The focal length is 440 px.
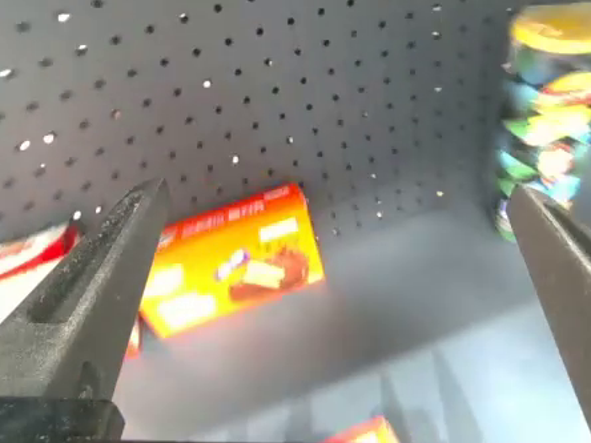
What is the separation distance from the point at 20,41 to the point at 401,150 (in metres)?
0.323

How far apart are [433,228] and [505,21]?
8.19 inches

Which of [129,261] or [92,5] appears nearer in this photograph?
[129,261]

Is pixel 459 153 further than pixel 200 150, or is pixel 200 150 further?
pixel 459 153

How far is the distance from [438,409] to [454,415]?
1.2 centimetres

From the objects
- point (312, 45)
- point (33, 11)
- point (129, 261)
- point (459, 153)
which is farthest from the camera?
point (459, 153)

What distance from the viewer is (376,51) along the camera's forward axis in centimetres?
36.4

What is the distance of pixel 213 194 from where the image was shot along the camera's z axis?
1.284ft

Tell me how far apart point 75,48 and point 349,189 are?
265 mm

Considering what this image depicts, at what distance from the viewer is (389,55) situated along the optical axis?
37.1 centimetres

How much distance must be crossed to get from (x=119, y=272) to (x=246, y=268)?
1.025 ft

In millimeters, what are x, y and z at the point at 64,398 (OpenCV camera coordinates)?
(-37, 28, 70)

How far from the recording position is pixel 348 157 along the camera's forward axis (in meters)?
0.419

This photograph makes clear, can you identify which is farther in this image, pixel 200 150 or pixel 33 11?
pixel 200 150

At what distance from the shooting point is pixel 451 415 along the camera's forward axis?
12.46 inches

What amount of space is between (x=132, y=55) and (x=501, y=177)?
323 millimetres

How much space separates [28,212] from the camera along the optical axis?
34.1cm

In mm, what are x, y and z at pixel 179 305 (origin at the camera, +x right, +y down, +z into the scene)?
(-104, 75, 397)

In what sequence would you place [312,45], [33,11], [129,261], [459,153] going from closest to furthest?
[129,261]
[33,11]
[312,45]
[459,153]

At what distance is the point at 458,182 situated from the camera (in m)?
0.483

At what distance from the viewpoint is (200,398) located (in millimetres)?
362

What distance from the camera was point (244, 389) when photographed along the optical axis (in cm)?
36.1

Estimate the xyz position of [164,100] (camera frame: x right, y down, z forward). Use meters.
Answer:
(-0.098, -0.091, 0.329)
